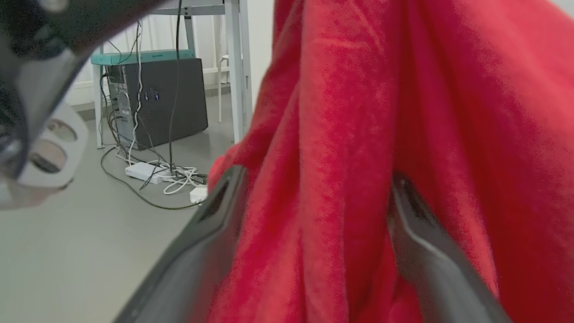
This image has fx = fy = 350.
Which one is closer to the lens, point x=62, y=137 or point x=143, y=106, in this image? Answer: point x=62, y=137
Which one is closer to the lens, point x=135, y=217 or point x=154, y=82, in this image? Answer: point x=135, y=217
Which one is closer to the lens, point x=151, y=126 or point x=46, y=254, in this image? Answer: point x=46, y=254
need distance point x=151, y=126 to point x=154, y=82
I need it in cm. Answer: around 24 centimeters
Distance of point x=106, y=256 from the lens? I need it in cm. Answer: around 106 centimeters
